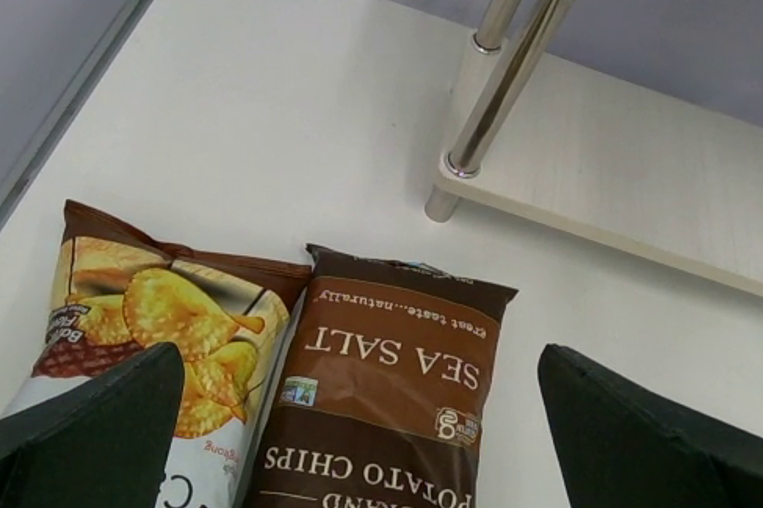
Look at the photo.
Query: If the gripper sweeps from the far right of the camera view to the far left, does it pass the shiny leg seen at (505, 60) after or before passing its current position?
A) before B) after
Result: A)
Query: Is the gripper's left side, from the camera's view, the side facing the shiny leg seen at (505, 60)?
A) yes B) no
Result: B)
